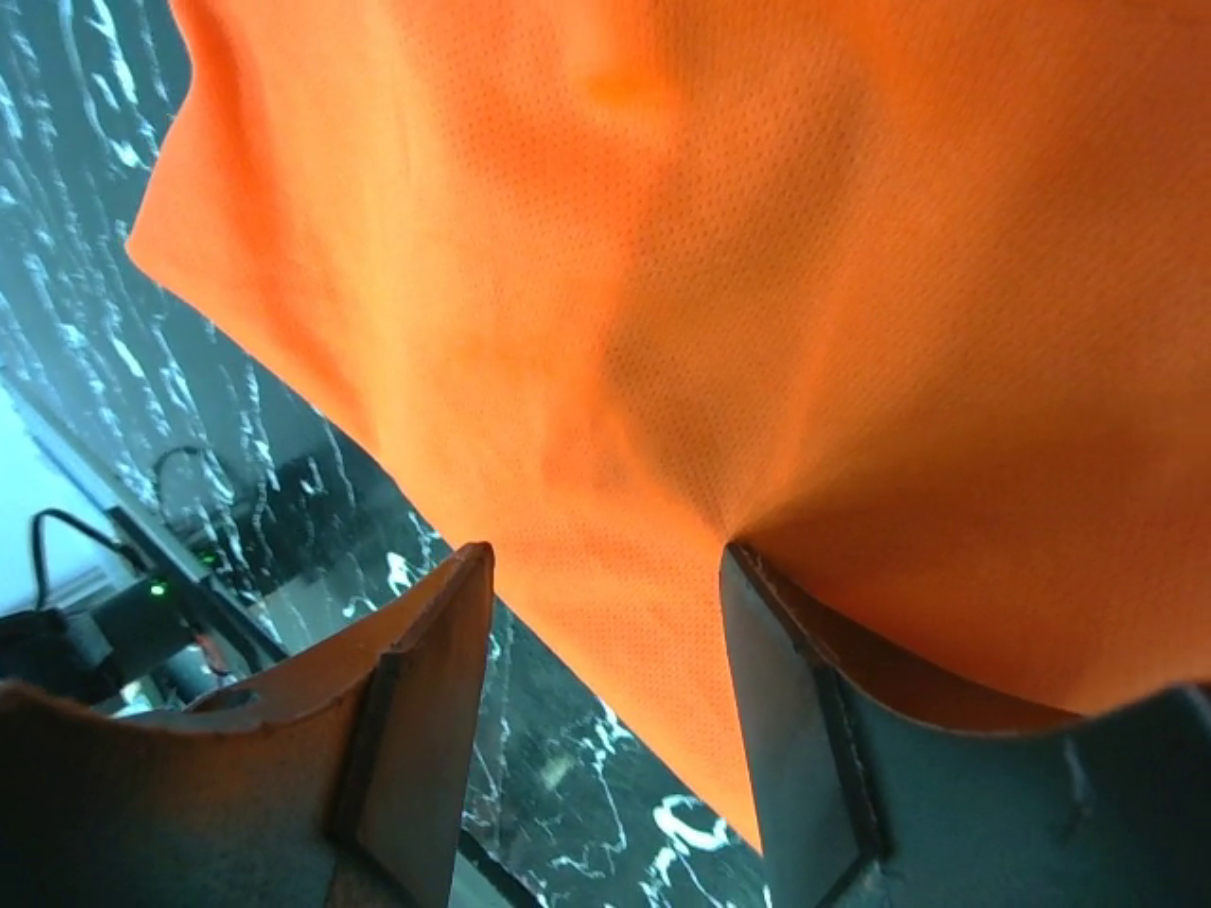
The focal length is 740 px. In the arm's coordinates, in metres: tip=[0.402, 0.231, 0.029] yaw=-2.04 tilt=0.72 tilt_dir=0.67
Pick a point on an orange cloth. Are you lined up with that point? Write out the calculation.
Orange cloth: at (835, 282)
Going straight down, the gripper lands at: (631, 536)
Gap right in the picture ≈ 0.035 m
Gap up in the picture ≈ 0.063 m
Picture right, in the arm's axes = (cos(yaw), sin(yaw)) = (cos(-2.04), sin(-2.04)) = (-0.452, -0.892)
Picture up, in the arm's axes = (-sin(yaw), cos(yaw)) = (0.892, -0.452)
Move = gap right × picture right + gap up × picture up = 0.035 × (-0.452, -0.892) + 0.063 × (0.892, -0.452) = (0.040, -0.060) m
New position = tip + move = (0.402, 0.231) + (0.040, -0.060) = (0.442, 0.171) m
Distance to move = √(0.040² + (-0.060)²) = 0.072 m
Lined up (within 0.02 m)? 0.072 ≥ 0.02, so no
